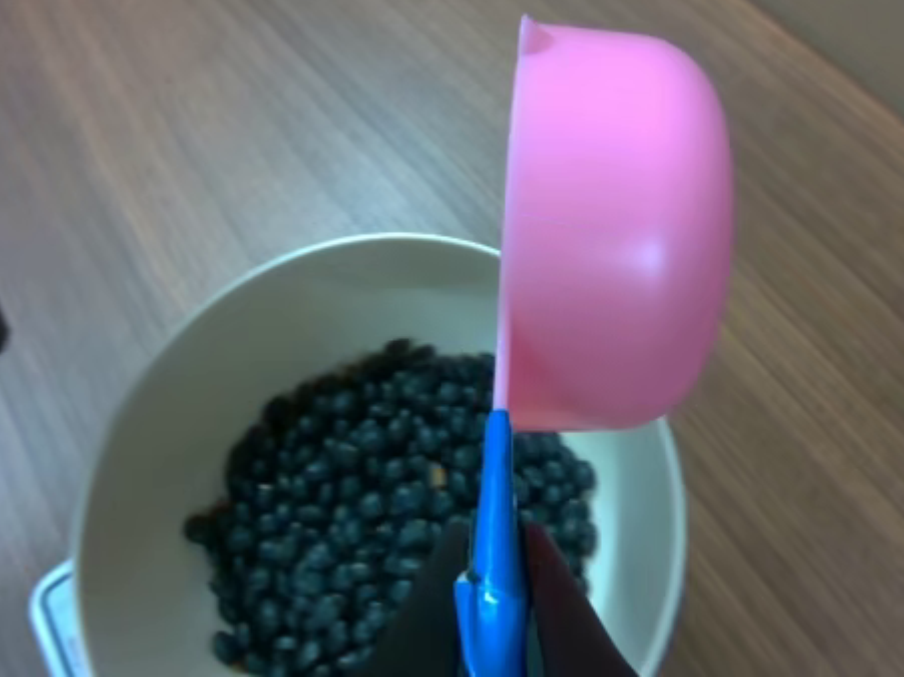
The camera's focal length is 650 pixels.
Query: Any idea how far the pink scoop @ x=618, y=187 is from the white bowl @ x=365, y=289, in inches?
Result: 5.7in
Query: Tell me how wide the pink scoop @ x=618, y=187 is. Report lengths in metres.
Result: 0.037m
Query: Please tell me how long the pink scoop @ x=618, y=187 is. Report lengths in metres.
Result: 0.070m
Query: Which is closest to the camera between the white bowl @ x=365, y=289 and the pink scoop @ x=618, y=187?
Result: The pink scoop
